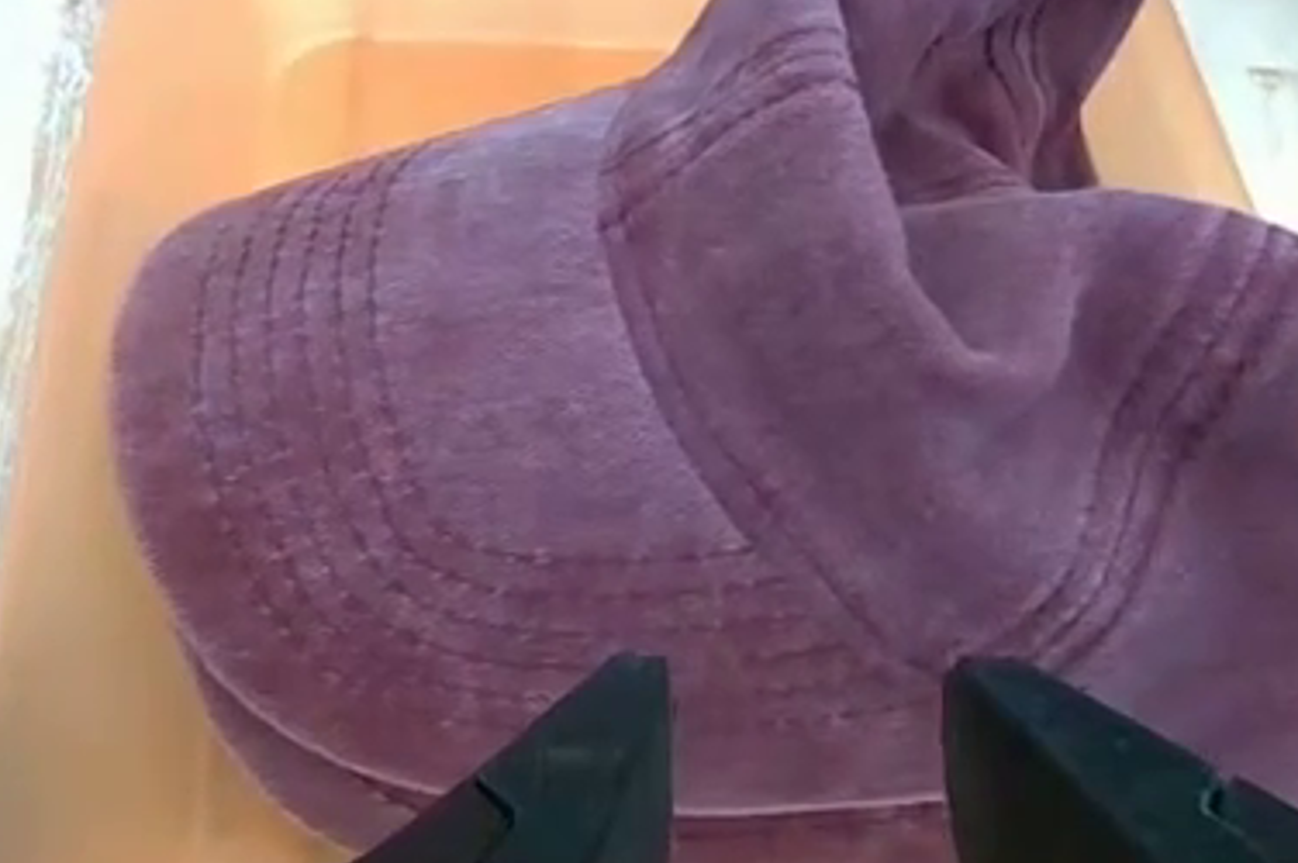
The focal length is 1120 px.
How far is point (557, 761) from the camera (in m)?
0.078
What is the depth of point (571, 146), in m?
0.178
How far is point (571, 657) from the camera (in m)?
0.156
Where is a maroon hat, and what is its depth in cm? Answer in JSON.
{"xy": [833, 419], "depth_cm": 14.0}
